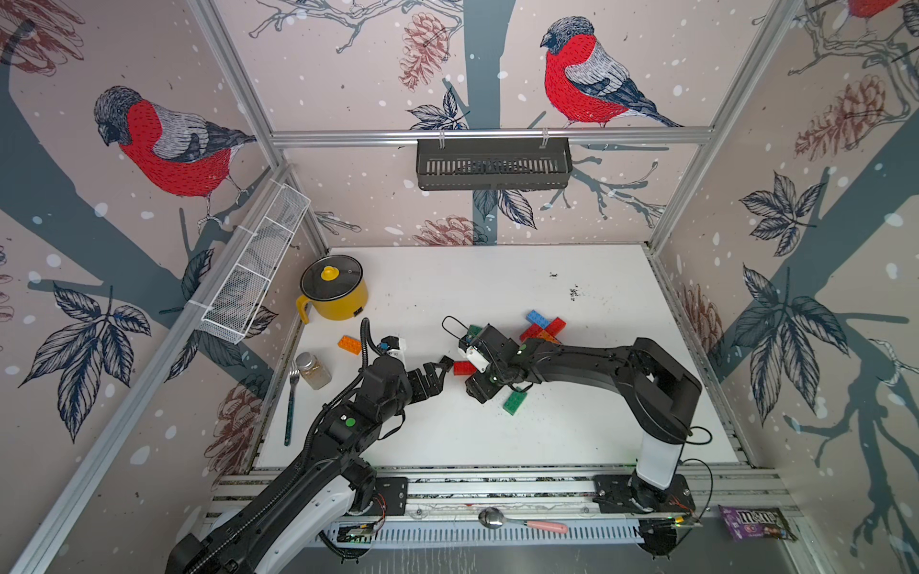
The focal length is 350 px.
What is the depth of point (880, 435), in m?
0.562
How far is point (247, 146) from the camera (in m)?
0.890
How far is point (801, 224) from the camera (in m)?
0.671
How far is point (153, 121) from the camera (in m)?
0.634
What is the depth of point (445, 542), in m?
0.701
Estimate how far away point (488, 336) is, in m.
0.718
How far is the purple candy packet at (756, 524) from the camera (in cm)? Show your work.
Real size ≈ 12.8 cm
Edges: (723, 523), (789, 525)
Apparent size = √((789 − 723)² + (525 − 523)²) = 66 px
Depth = focal length × real size ÷ apparent size = 350 × 12.8 ÷ 66 = 67.9 cm
